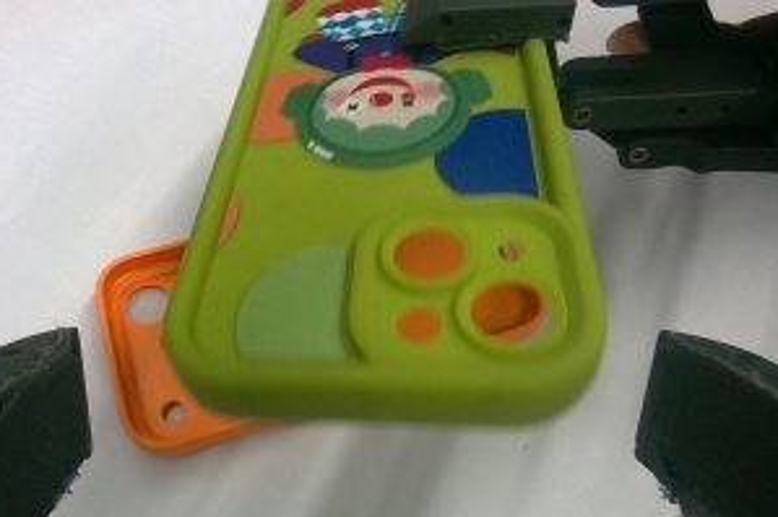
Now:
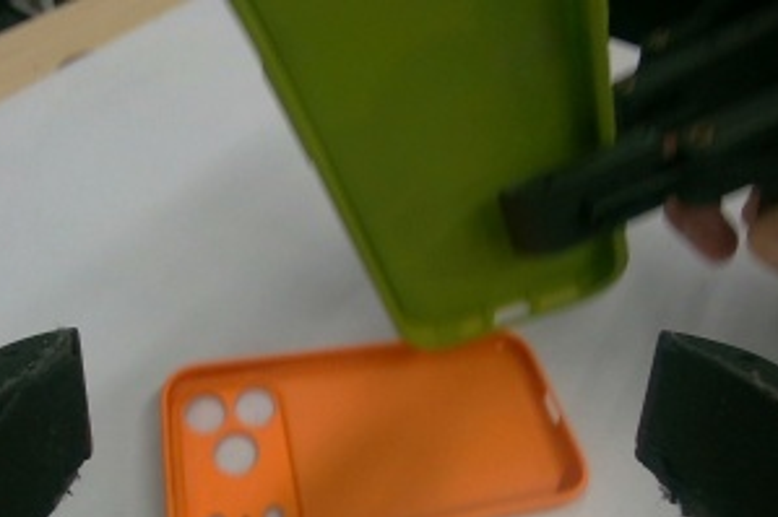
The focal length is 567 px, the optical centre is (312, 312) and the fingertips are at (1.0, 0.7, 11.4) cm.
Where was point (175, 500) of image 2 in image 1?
[126, 392]
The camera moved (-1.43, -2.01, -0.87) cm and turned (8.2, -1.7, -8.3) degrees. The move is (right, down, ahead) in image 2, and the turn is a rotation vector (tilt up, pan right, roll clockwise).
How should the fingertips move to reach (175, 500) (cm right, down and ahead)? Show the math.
Match in image 1: (126, 392)
Lens distortion: small
Without the rotation = (126, 392) rotated by (-8.2, 1.7, 8.3) degrees = (124, 448)
Parallax in y = 448 - 500 = -52 px
Pixels from centre = 448 - 312 = 136 px
Depth = (focal length * move down - pixels from centre * move ahead) / parallax = (567 * (-2.01) - 136 * (-0.87)) / (-52) = (-1139.67 - (-118.32)) / (-52) = -1021.35 / (-52) = 19.6 cm
Right of the camera = (x - centre x) * depth / focal length = (175 - 312) * 19.6 / 567 = -4.7 cm
Down from the camera = (y - centre y) * depth / focal length = (500 - 312) * 19.6 / 567 = 6.5 cm
Offset = (right, down, depth) - fingertips = (-4.7, 6.5, 19.6) - (1.0, 0.7, 11.4) = (-5.7, 5.8, 8.2) cm
Between the fingers? no
